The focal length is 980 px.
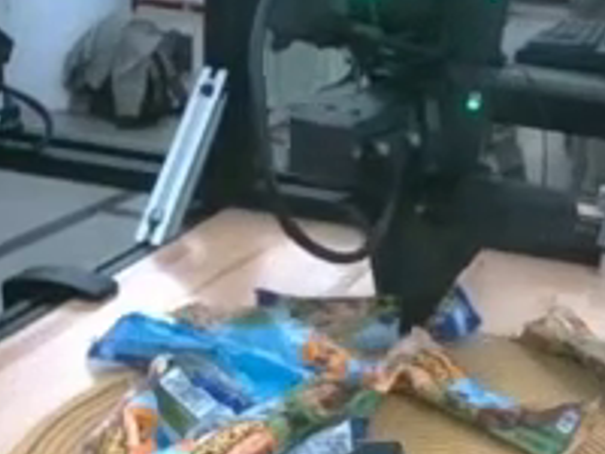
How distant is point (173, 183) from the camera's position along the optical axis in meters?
0.66

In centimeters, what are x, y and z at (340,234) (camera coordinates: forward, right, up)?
(68.6, 2.8, -0.6)

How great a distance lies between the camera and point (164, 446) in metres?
0.41

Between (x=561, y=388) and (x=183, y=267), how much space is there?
0.24 meters

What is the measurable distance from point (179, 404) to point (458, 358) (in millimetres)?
174

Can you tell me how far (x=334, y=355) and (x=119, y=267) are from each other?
0.18m

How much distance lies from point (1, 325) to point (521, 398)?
0.27 meters

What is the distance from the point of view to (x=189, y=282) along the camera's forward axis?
1.977 feet

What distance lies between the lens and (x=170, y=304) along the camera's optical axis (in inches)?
22.64

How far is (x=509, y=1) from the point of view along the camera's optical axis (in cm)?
50.4

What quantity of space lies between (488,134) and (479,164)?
0.058 feet

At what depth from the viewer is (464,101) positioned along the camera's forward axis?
0.51 metres

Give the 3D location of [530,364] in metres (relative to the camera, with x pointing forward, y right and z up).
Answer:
(0.532, 0.126, -0.076)

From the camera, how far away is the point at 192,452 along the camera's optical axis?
0.40 meters

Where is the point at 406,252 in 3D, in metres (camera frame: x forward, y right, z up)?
(0.531, 0.057, -0.014)

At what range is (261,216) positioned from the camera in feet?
2.35

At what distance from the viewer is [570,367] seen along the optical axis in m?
0.53
